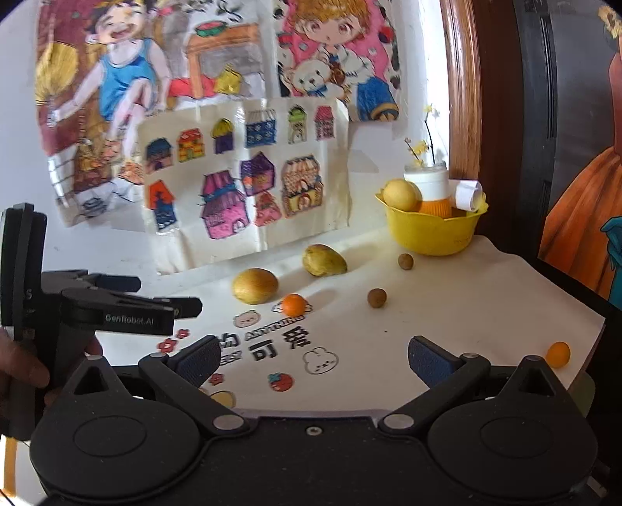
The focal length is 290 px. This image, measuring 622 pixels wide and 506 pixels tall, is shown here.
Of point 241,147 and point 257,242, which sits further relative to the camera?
point 257,242

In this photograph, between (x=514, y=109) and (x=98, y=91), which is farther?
(x=514, y=109)

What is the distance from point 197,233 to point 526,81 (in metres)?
0.812

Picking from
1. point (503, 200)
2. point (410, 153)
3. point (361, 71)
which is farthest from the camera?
point (503, 200)

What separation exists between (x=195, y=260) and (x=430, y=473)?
47.5 centimetres

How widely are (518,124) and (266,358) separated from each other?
732 mm

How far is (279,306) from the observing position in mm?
435

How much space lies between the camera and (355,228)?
0.602 meters

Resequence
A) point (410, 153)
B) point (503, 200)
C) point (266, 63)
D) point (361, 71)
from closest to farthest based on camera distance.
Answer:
point (266, 63) < point (361, 71) < point (410, 153) < point (503, 200)

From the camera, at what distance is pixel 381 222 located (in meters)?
0.623

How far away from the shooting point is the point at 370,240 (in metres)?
0.586

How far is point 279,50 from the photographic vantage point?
0.375 m

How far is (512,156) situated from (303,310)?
0.602 m

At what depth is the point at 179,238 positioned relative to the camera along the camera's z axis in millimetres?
443

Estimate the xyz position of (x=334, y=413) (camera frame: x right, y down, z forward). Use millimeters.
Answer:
(20, 147, 271)

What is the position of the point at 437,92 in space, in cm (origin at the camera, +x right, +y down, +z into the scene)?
(26.4, -37.7, 49.8)

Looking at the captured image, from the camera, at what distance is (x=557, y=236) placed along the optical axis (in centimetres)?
53.7

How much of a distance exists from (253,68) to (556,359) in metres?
0.597

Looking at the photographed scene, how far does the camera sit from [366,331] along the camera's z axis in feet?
1.221

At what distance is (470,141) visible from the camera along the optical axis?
48.1cm

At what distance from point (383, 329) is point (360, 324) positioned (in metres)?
0.031

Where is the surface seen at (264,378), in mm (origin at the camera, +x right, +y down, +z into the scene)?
(-58, 128, 322)

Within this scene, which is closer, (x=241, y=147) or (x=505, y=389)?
(x=505, y=389)
